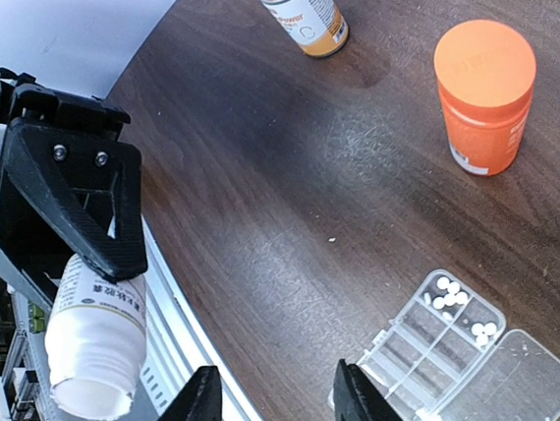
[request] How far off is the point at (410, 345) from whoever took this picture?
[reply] 8.3 inches
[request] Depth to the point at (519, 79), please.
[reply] 4.6 inches
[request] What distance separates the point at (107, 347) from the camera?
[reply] 3.1 inches
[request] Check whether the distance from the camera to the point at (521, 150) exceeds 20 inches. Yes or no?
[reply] No
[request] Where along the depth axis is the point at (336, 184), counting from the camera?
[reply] 10.7 inches
